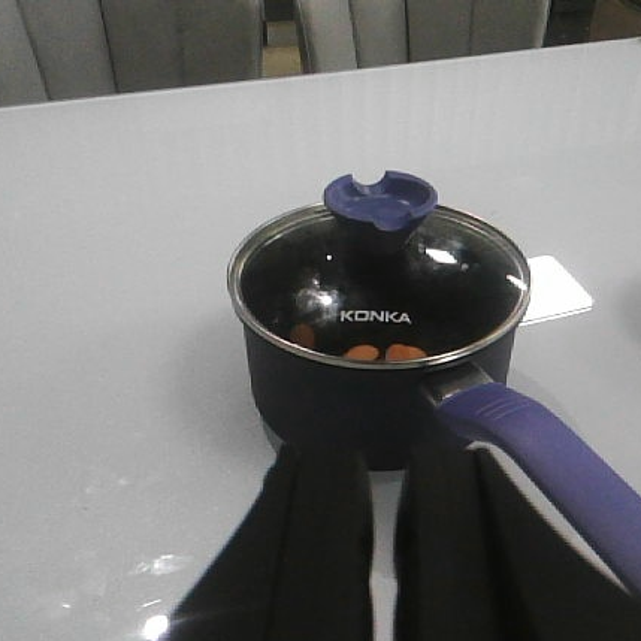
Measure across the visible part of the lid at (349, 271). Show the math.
Physical size ≈ 17.1 cm
Edge pixels: (229, 278), (526, 263)
Size in the image = √((526 - 229)² + (278 - 263)²) = 297 px
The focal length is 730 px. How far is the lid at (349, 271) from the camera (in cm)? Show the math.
Distance from the camera = focal length × physical size / size in the image = 730 × 17.1 / 297 = 42.0 cm
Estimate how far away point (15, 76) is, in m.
1.18
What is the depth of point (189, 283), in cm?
56.6
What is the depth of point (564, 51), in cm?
101.9
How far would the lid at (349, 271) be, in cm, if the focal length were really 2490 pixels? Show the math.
Distance from the camera = focal length × physical size / size in the image = 2490 × 17.1 / 297 = 143.4 cm
